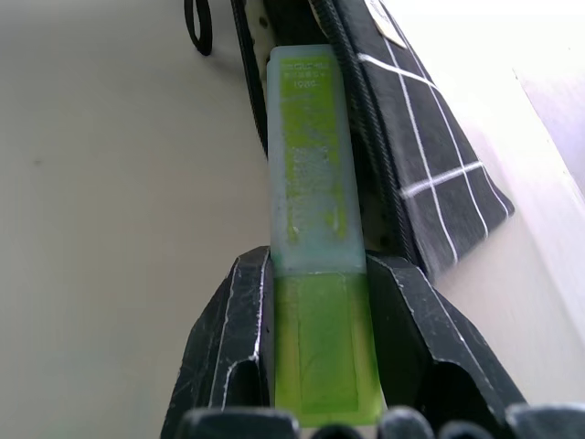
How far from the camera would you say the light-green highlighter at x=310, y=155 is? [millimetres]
99 mm
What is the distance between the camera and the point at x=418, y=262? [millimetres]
97 mm
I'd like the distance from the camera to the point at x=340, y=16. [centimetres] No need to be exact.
11 cm
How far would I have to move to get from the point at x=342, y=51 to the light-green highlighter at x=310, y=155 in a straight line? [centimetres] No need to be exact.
3 cm
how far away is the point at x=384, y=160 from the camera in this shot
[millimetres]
105 mm
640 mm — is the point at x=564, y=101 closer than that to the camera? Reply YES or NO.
YES
